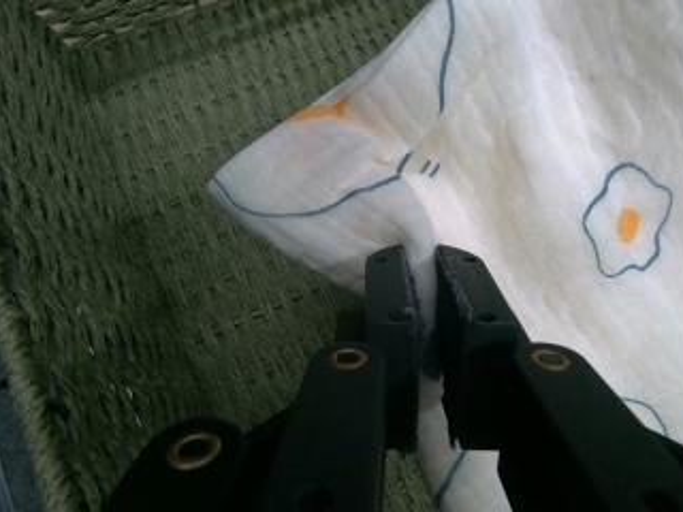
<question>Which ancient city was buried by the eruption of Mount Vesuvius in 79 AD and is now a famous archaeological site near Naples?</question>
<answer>Pompeii</answer>
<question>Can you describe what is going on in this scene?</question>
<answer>A black two-fingered gripper is pinching a piece of white cloth printed with blue lines and orange details. The cloth lies over a green woven surface that looks like a basket or a piece of wicker furniture.</answer>
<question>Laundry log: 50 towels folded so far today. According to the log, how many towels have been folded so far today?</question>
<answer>The log says 50 towels have been folded so far today.</answer>
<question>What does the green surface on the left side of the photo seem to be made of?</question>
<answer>It seems to be made of woven strands, like wicker or twisted cord.</answer>
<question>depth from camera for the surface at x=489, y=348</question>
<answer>7.3 cm</answer>
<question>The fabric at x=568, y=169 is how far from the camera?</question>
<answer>10.7 cm</answer>
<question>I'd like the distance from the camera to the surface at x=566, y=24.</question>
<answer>10.9 cm</answer>
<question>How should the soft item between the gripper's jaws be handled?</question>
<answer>Keep a gentle but firm pinch on the fold and lift it slowly so the thin cloth doesn't slip or snag.</answer>
